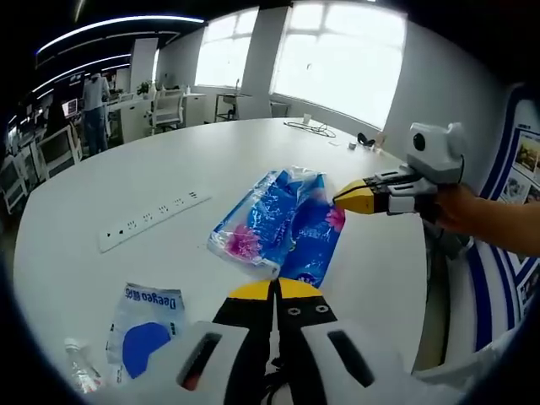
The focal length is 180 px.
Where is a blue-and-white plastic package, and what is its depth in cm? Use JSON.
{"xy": [282, 231], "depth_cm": 14.9}
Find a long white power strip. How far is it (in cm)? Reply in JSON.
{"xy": [177, 206], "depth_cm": 35.5}
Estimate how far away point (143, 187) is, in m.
0.38
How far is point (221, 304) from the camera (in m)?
0.22
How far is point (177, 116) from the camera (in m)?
2.22
